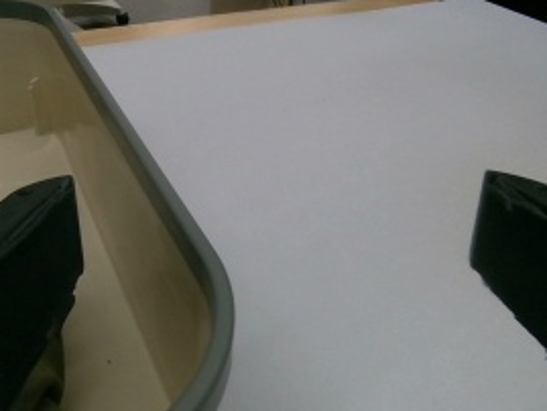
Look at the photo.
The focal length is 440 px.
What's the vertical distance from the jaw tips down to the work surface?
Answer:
Approximately 10.4 centimetres.
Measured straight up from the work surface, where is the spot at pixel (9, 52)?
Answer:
Approximately 5.9 centimetres.
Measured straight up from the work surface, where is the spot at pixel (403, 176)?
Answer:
Approximately 0.0 centimetres.
